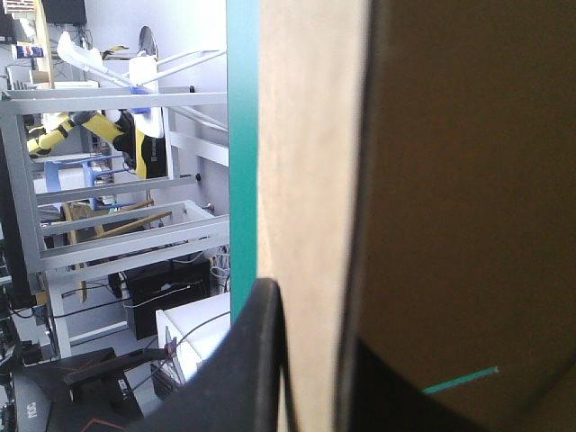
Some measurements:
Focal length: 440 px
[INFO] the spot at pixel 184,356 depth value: 1.509 m
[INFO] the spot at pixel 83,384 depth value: 1.314 m
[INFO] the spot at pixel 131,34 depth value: 2.920 m
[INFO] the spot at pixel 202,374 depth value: 0.074 m
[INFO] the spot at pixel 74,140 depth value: 3.813 m
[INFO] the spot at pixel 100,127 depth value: 3.014 m
